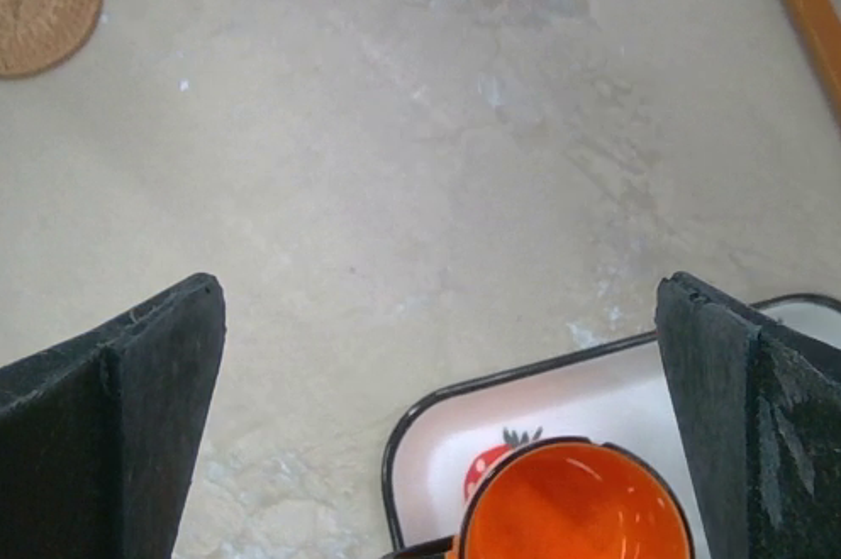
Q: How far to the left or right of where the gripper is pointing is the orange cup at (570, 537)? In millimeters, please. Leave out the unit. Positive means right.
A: 60
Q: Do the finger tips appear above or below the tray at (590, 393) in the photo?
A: above
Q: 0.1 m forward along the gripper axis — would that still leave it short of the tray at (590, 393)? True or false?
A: false
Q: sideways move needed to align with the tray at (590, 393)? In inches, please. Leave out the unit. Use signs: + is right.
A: 2.9
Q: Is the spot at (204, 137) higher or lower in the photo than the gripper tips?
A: higher
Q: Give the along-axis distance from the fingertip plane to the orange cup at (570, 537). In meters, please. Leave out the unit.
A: 0.015
